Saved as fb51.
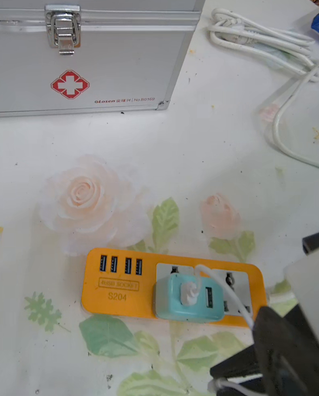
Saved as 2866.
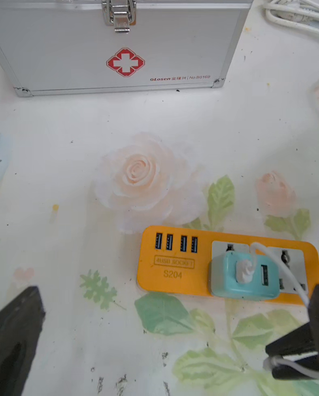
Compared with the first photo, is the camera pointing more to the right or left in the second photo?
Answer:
left
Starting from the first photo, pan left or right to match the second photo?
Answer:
left
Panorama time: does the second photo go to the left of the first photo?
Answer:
yes
